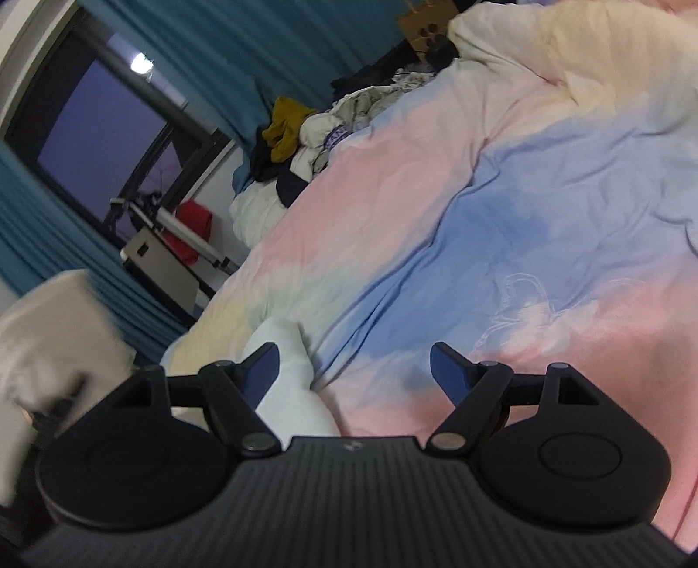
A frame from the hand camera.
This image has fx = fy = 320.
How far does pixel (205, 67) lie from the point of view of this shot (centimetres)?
Approximately 122.2 centimetres.
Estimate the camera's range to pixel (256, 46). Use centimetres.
Estimated at 124.1 centimetres.
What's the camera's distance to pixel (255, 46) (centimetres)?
That's 124.3 centimetres.
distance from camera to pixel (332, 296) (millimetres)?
407 millimetres or so.
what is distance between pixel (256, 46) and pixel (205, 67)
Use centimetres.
I'd say 26.8 centimetres.
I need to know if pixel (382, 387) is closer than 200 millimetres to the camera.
nope
